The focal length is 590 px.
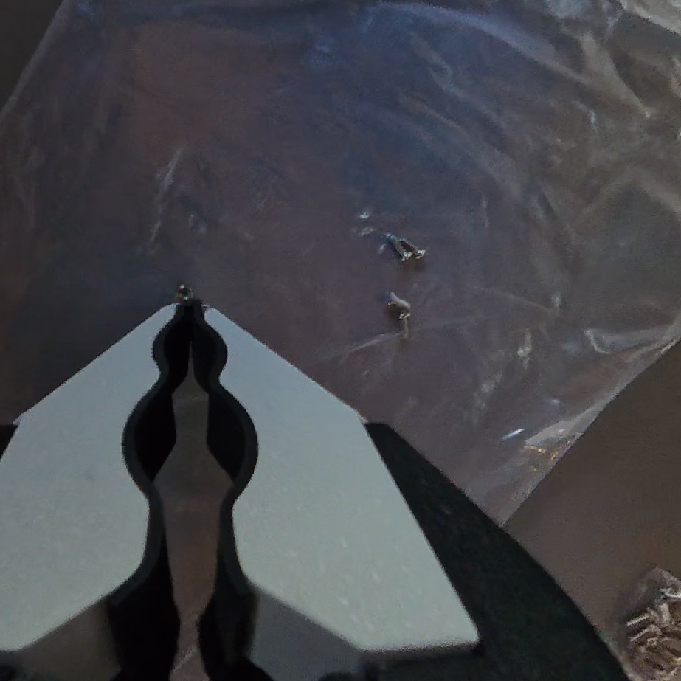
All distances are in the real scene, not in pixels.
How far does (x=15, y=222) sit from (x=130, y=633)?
0.106 meters

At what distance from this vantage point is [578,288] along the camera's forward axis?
7.34 inches

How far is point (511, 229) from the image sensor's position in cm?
17.5

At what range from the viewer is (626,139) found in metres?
0.180

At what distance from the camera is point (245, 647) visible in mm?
71

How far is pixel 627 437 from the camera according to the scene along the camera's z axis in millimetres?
205

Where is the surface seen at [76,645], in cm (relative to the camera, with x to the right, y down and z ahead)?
(-2.9, 3.4, 5.9)

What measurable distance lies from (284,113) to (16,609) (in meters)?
0.125

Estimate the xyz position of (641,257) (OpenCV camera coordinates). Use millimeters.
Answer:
(77, -22, 190)

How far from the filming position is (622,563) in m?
0.217

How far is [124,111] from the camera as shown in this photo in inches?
5.30

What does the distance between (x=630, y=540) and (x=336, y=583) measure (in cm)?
17.3

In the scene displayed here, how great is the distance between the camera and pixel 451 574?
7.5 centimetres

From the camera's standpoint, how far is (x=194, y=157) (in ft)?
0.468

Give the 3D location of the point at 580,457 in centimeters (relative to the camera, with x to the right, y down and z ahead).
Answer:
(6.8, 3.6, 20.2)
